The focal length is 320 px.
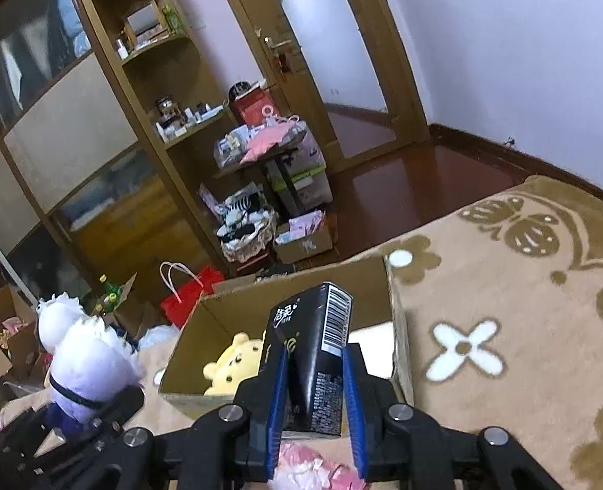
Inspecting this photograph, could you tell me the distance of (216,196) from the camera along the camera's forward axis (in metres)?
1.558

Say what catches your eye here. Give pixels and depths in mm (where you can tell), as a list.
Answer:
- open cardboard box [387,285]
- black tissue pack [316,357]: 112 mm
- yellow bear plush [233,363]: 314 mm
- beige flowered blanket [546,367]: 221 mm

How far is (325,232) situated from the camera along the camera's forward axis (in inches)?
51.54

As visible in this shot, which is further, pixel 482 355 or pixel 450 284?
pixel 450 284

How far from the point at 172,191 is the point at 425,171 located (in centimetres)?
134.0

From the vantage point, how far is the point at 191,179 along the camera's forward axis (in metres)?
1.383

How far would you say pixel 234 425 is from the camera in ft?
0.225

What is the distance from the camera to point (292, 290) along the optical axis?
351 mm

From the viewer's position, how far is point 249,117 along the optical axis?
1.609 metres

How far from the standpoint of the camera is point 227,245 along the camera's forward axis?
133.4 centimetres

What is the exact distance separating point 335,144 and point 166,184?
1.104m

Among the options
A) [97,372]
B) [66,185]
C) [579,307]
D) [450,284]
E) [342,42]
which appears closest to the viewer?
[97,372]

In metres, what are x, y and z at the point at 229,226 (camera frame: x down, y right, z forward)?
(-0.086, -0.316, 1.366)

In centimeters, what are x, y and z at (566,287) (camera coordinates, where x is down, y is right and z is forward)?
(4.3, 31.3, 27.3)

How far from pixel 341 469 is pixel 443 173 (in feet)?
5.432

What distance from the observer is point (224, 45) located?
1.516 meters

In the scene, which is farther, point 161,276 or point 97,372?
point 161,276

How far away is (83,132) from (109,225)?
494mm
